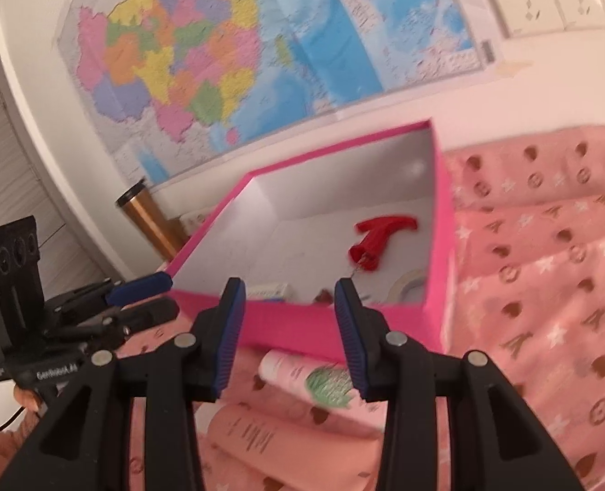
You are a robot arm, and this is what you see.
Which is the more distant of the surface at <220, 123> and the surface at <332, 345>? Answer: the surface at <220, 123>
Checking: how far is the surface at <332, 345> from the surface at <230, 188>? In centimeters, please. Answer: 43.1 centimeters
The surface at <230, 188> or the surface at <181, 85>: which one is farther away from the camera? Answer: the surface at <230, 188>
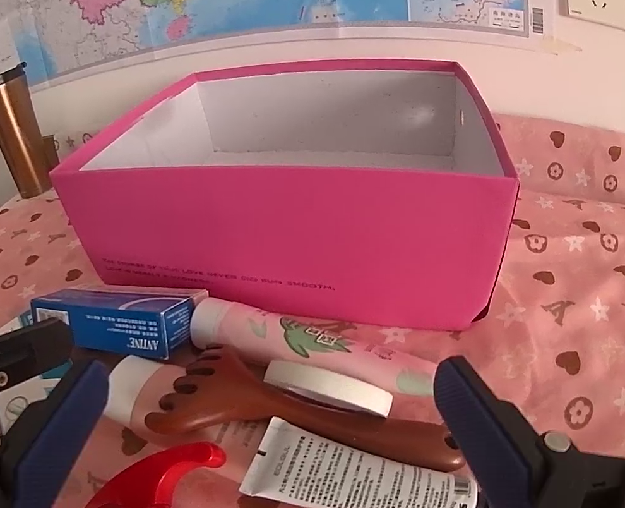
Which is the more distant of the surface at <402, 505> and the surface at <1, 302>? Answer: the surface at <1, 302>
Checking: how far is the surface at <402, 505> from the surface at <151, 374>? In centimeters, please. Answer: 13.5 centimeters
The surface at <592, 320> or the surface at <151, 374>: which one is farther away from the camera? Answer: the surface at <592, 320>
